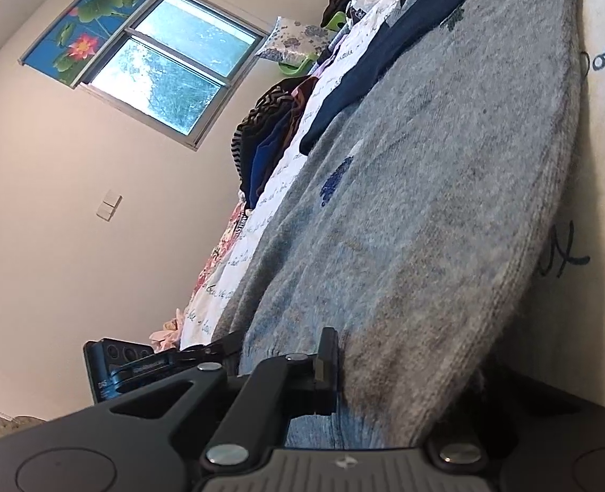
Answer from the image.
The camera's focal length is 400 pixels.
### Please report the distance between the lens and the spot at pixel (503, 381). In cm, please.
That's 7.0 cm.

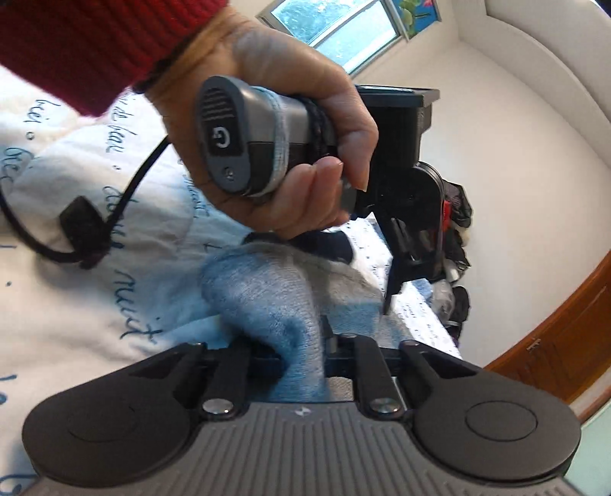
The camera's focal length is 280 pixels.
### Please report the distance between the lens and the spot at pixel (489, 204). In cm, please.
That's 204.9 cm.

